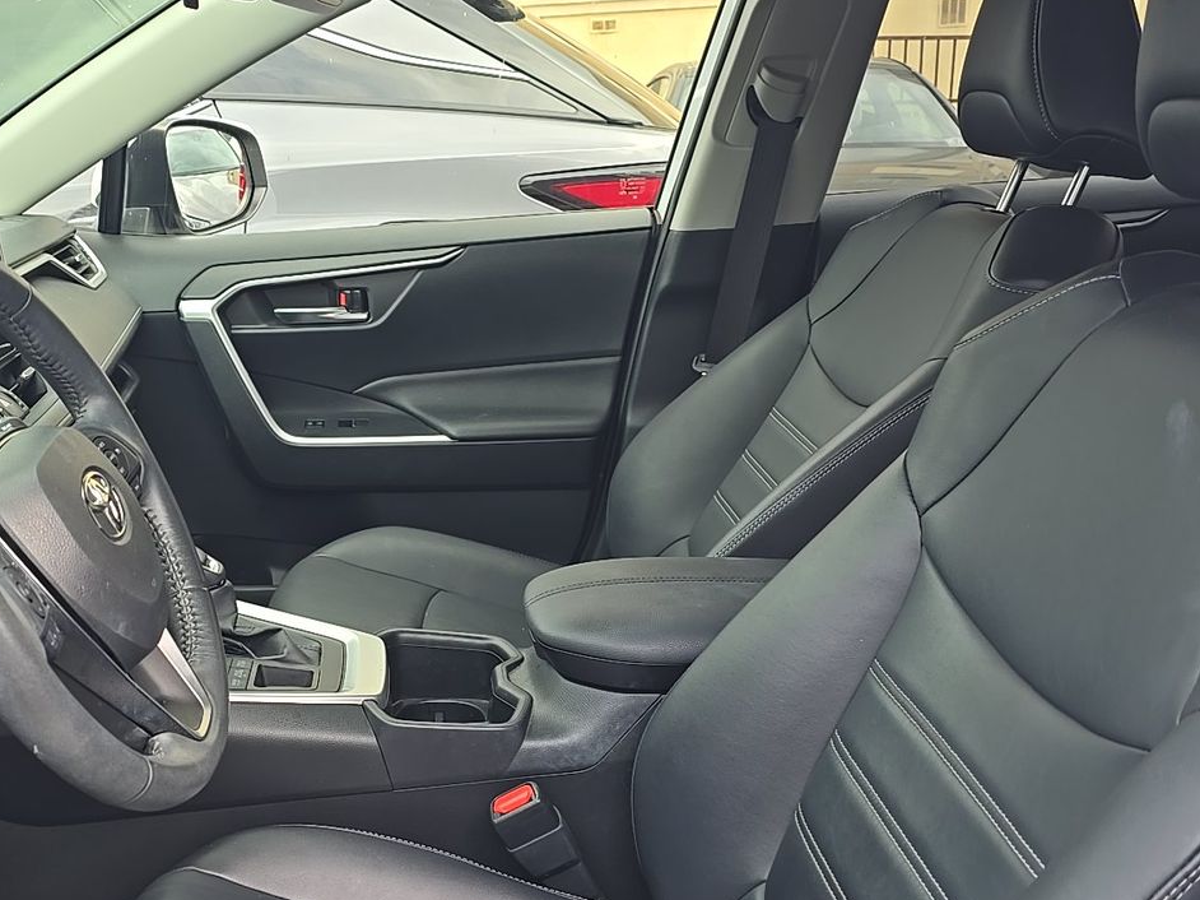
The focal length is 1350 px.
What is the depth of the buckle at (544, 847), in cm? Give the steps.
Edges: (527, 781), (585, 898)
True size ≈ 11.2 cm
Size in the image = sqrt((585 - 527)^2 + (898 - 781)^2) = 131 px
Depth = focal length * true size / size in the image = 1350 * 11.2 / 131 = 115.4 cm
